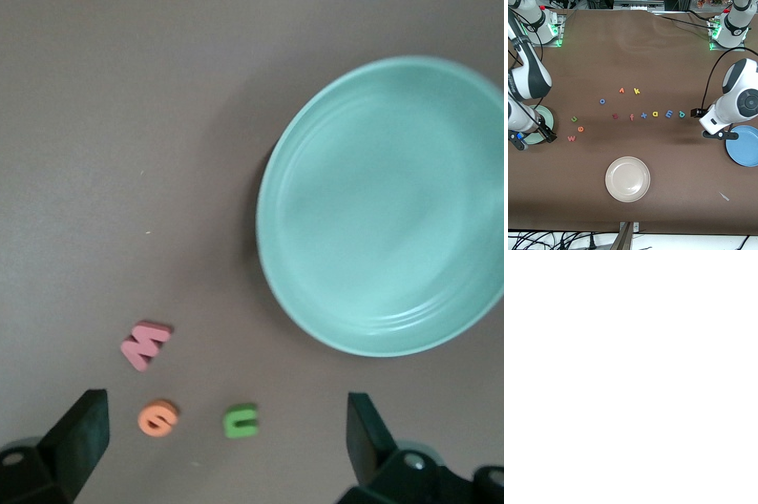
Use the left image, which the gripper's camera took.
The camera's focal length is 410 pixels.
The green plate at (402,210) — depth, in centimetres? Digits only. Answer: 29.0
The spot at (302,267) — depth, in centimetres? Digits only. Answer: 28.3
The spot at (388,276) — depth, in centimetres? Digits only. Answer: 29.9
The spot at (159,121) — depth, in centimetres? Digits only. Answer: 25.9
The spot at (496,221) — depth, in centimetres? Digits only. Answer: 29.5
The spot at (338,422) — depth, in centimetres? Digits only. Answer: 32.9
